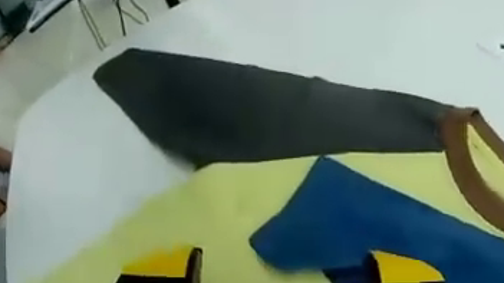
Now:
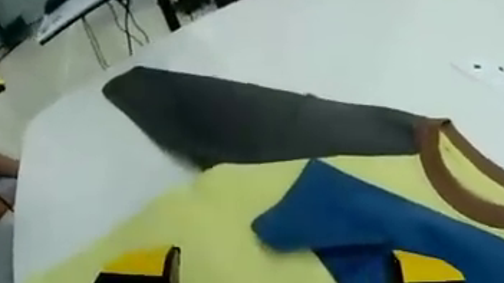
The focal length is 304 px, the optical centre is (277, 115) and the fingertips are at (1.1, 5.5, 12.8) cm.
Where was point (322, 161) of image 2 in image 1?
[332, 159]
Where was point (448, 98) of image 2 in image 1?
[471, 81]
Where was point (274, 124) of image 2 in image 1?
[278, 113]
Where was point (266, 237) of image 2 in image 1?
[268, 251]
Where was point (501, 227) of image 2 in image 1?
out of view
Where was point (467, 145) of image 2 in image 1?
[498, 141]
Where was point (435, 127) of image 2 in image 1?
[463, 119]
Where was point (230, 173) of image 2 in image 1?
[228, 172]
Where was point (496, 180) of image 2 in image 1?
out of view
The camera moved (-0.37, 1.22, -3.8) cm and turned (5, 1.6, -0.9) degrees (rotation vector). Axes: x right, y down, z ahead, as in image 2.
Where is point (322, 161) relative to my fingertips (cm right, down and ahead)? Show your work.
Same point in image 1: (332, 159)
Lens distortion: small
Without the rotation = (332, 159) rotated by (-5, -1.6, 0.9) degrees = (323, 187)
Disparity in y = 187 - 161 = 26 px
Pixels from centre = 187 - 115 = 72 px
Depth = (focal length × move down - pixels from centre × move ahead) / disparity = (304 × 1.22 - 72 × (-3.8)) / 26 = (370.88 - (-273.6)) / 26 = 644.48 / 26 = 24.8 cm
Right of the camera = (x - centre x) × depth / focal length = (322 - 277) × 24.8 / 304 = 3.7 cm
Down from the camera = (y - centre y) × depth / focal length = (161 - 115) × 24.8 / 304 = 3.8 cm
Offset = (right, down, depth) - fingertips = (3.7, 3.8, 24.8) - (1.1, 5.5, 12.8) = (2.6, -1.7, 12.0) cm
Would the fingertips close on that exact spot? no
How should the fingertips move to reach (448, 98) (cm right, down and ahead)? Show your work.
Same point in image 1: (471, 81)
Lens distortion: too large to triangulate
Depth ≈ 27.6 cm
Right of the camera ≈ 17.6 cm
Down from the camera ≈ -1.7 cm
Offset = (right, down, depth) - fingertips = (17.6, -1.7, 27.6) - (1.1, 5.5, 12.8) = (16.5, -7.2, 14.8) cm
Would the fingertips close on that exact spot? no
